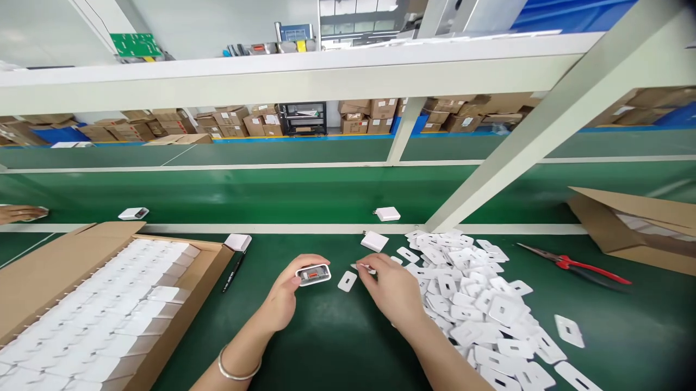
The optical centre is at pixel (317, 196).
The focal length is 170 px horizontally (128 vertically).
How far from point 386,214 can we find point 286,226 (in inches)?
11.90

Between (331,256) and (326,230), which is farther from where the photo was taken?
(326,230)

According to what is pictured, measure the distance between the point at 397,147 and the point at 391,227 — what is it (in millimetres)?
451

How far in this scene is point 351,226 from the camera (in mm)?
506

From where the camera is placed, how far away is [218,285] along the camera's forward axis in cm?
38.8

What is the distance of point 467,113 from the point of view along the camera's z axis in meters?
2.80

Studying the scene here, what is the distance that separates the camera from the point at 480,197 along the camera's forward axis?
1.074 feet

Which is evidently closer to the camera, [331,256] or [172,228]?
[331,256]

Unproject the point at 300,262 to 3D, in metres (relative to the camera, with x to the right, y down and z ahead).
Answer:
(-0.028, 0.140, 0.277)

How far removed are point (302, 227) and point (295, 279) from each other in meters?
0.27

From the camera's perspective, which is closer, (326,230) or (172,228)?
(326,230)

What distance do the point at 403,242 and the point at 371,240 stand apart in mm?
91

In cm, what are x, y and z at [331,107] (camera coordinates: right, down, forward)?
(22.2, -189.5, 278.4)

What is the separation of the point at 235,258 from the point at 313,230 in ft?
0.73

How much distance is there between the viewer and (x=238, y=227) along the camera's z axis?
1.732 ft

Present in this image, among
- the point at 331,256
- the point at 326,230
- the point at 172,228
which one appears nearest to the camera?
the point at 331,256

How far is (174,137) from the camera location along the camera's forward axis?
1413mm

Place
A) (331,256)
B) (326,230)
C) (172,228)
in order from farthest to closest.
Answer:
(172,228)
(326,230)
(331,256)

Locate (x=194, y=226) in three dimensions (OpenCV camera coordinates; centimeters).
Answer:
(-39.0, 12.7, 54.5)

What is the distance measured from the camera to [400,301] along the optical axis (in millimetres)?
252

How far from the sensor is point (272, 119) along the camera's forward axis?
2892mm

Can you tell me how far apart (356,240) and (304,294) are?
0.20 meters

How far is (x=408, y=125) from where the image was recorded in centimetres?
61.6
